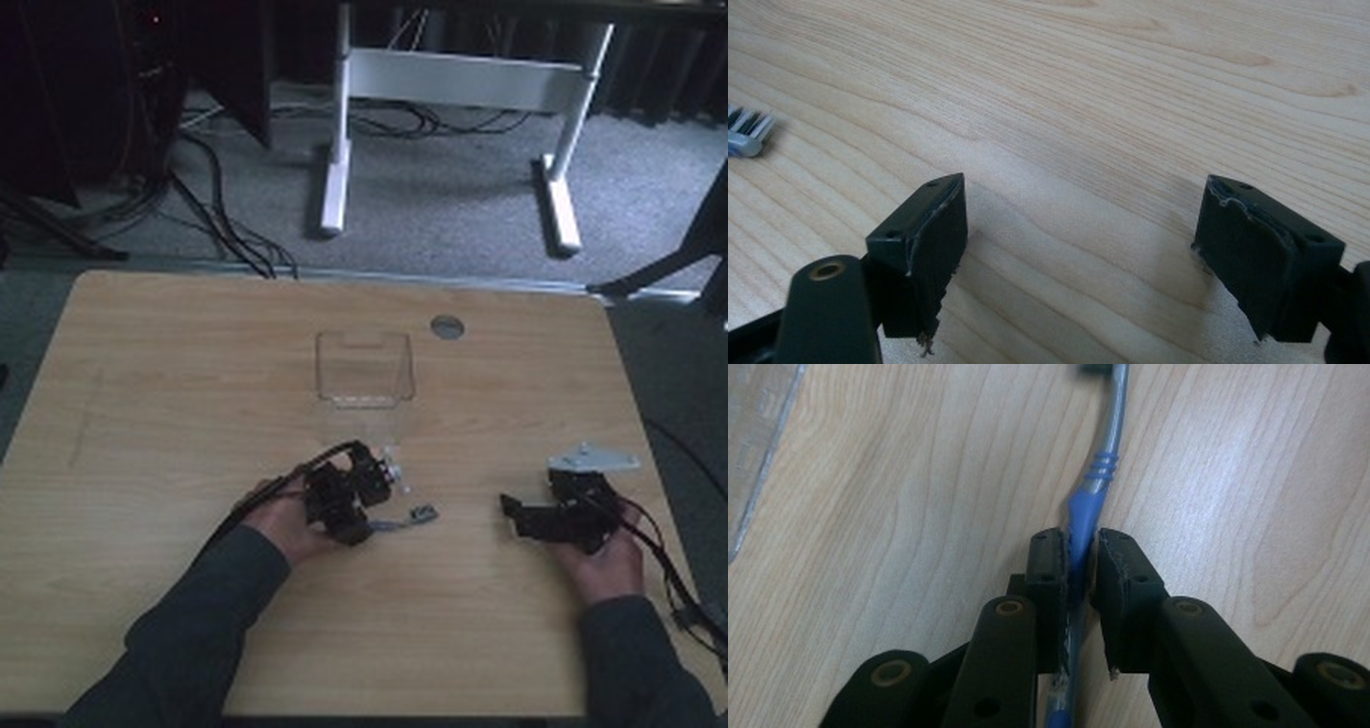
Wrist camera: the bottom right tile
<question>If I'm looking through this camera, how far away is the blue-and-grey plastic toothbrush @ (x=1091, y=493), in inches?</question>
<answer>4.0 in</answer>
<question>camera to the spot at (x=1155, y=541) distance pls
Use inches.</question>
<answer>4.4 in</answer>
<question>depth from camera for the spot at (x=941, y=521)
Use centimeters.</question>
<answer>11.4 cm</answer>
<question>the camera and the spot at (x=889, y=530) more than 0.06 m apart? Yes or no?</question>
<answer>Yes</answer>
